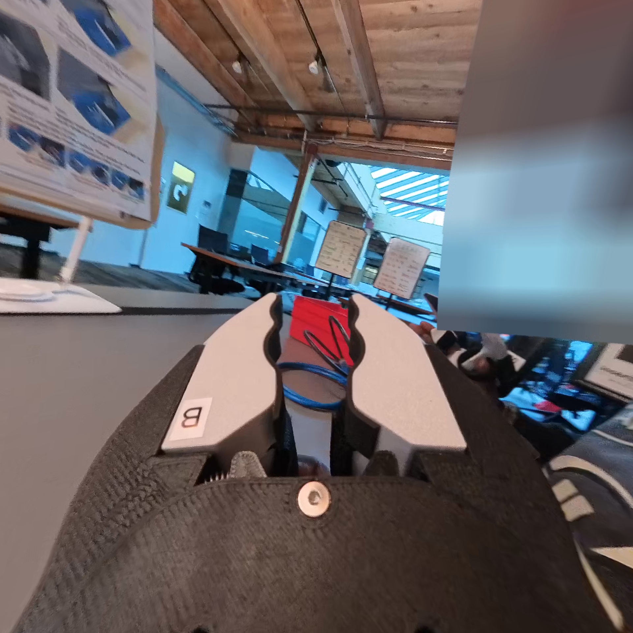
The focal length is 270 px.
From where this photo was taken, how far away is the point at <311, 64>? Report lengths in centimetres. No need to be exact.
Approximately 322 centimetres
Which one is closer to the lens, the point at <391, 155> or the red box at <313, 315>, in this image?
The red box at <313, 315>
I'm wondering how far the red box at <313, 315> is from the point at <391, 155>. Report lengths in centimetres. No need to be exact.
Approximately 456 centimetres
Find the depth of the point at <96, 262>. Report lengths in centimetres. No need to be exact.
Approximately 406 centimetres
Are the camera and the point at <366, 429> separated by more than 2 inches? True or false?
True
